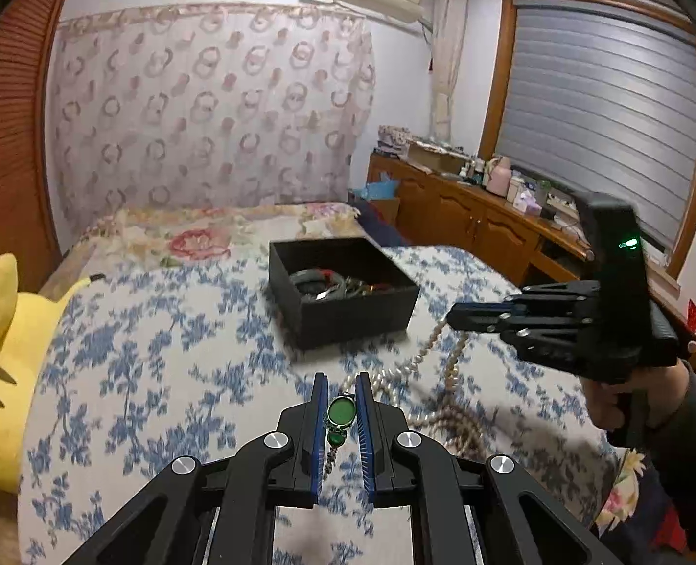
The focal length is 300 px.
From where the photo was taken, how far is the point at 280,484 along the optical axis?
6.2cm

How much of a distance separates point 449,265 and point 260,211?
1.09 metres

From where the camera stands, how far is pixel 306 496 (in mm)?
62

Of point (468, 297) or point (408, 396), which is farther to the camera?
point (468, 297)

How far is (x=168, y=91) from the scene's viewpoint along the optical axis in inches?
54.28

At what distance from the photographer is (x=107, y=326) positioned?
0.827 feet

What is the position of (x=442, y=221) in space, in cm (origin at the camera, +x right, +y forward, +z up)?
(57.5, 175.2, 37.6)

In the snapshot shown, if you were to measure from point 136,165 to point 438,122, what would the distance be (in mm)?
2151

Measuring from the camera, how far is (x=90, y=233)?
2.988ft

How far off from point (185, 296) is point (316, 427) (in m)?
0.30

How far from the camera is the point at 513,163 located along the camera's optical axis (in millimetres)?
1699

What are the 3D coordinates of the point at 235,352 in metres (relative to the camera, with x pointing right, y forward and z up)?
(-0.106, 0.264, -0.065)

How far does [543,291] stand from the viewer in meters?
0.22

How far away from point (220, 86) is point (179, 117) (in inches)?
13.24

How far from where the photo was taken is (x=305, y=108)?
6.152 ft

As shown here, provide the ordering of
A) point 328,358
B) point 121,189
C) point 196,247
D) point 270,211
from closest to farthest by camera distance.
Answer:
point 328,358 → point 196,247 → point 270,211 → point 121,189

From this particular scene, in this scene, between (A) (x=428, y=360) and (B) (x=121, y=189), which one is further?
(B) (x=121, y=189)

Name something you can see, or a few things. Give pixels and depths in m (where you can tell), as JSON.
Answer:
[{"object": "green pendant necklace", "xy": [341, 411]}, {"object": "blue floral bedspread", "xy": [146, 355], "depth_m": 0.234}, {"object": "open black jewelry box", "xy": [342, 287], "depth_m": 0.334}, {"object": "wooden cabinet", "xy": [470, 214], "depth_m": 1.563}]
